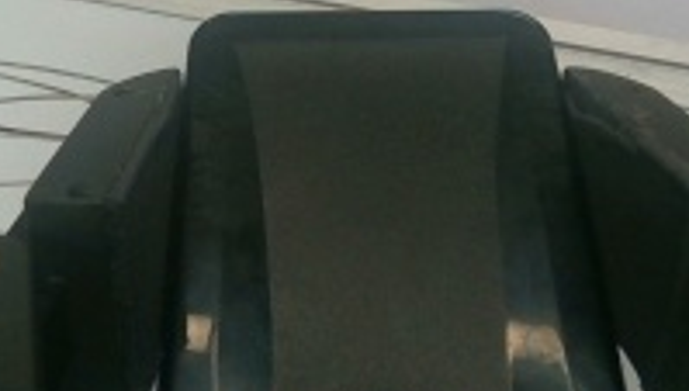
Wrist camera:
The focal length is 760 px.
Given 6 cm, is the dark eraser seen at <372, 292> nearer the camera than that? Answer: No
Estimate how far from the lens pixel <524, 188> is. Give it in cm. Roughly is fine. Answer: 9
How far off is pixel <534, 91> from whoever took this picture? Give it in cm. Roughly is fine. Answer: 9
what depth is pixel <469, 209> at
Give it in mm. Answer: 85
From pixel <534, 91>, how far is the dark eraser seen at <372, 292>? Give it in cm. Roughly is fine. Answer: 3
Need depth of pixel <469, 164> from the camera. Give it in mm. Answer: 87
